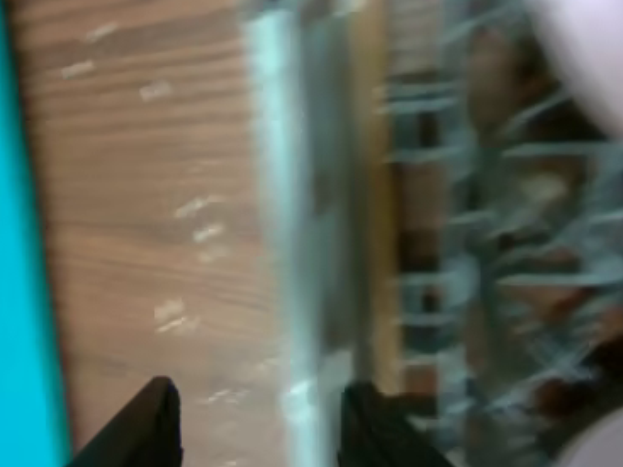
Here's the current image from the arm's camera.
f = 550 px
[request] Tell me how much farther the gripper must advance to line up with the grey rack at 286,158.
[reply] About 5.9 centimeters, forward only.
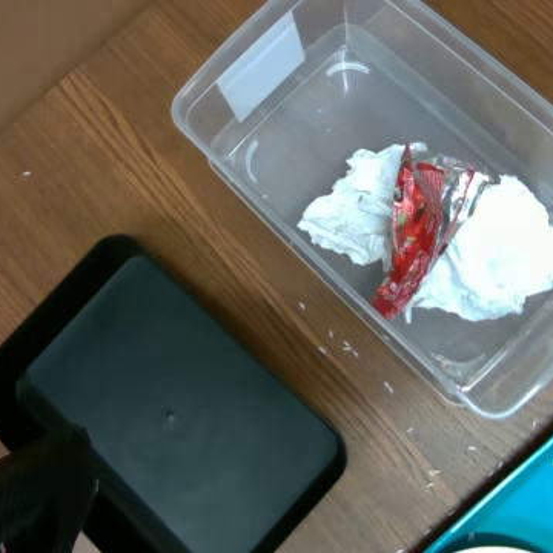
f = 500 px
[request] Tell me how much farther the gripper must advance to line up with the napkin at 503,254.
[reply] About 29.6 centimeters, forward only.
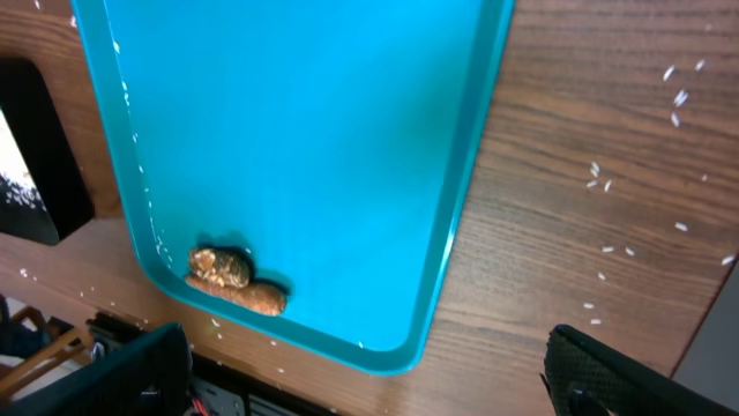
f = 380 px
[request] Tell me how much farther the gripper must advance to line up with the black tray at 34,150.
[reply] About 25.4 centimeters, forward only.
